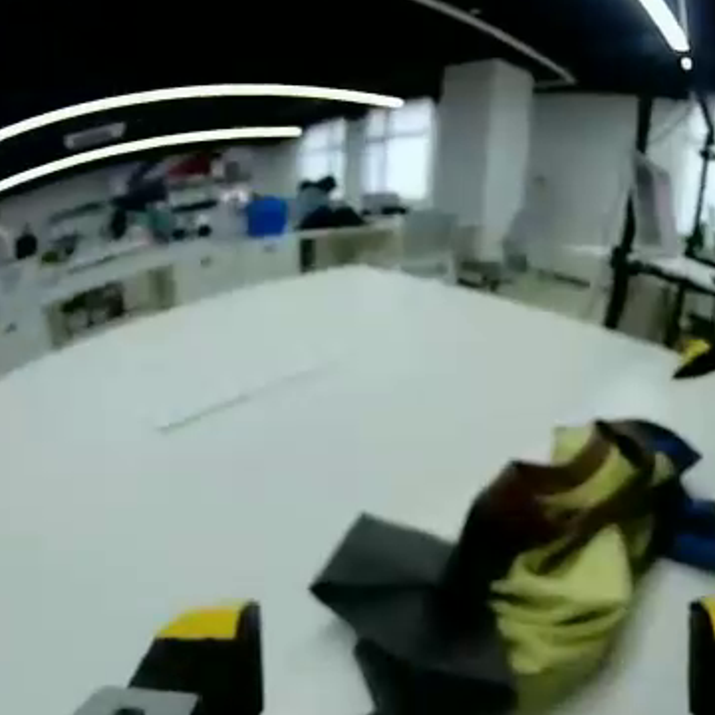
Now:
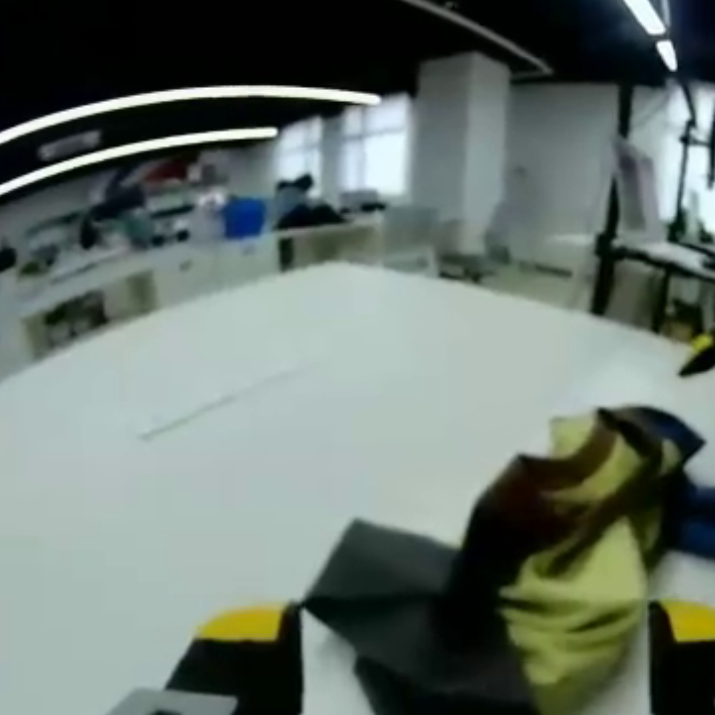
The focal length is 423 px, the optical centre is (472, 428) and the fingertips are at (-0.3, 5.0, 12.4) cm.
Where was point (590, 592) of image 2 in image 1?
[578, 591]
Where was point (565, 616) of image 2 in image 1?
[549, 611]
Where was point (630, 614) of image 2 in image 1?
[613, 613]
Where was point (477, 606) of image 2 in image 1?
[470, 598]
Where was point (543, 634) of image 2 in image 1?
[528, 626]
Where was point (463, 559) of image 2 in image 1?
[458, 554]
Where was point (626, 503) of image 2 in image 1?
[617, 510]
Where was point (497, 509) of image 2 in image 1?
[492, 510]
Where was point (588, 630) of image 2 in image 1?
[573, 625]
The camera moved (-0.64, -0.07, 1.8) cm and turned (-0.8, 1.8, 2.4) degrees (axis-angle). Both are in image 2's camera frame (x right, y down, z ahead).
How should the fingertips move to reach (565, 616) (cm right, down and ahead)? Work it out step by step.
In image 1: (549, 611)
Lens distortion: noticeable, but triangulation still works here
Without the rotation = (549, 611) rotated by (0.8, -1.8, -2.4) degrees = (542, 600)
Shift in x = 542 - 565 = -23 px
Pixels from centre = 542 - 472 = 70 px
Depth = (focal length · move right - pixels from centre · move ahead) / shift = (423 · (-0.64) - 70 · 1.8) / (-23) = (-270.72 - 126) / (-23) = -396.72 / (-23) = 17.2 cm
Right of the camera ≈ 4.1 cm
Down from the camera ≈ 8.4 cm
Offset = (right, down, depth) - fingertips = (4.1, 8.4, 17.2) - (-0.3, 5.0, 12.4) = (4.4, 3.4, 4.8) cm
Is that point where the fingertips would close? no
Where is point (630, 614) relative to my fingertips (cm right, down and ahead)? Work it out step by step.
In image 1: (613, 613)
Lens distortion: too large to triangulate
Depth by eye ≈ 17.4 cm
Right of the camera ≈ 7.4 cm
Down from the camera ≈ 8.7 cm
Offset = (right, down, depth) - fingertips = (7.4, 8.7, 17.4) - (-0.3, 5.0, 12.4) = (7.7, 3.7, 5.0) cm
Is that point where the fingertips would close? no
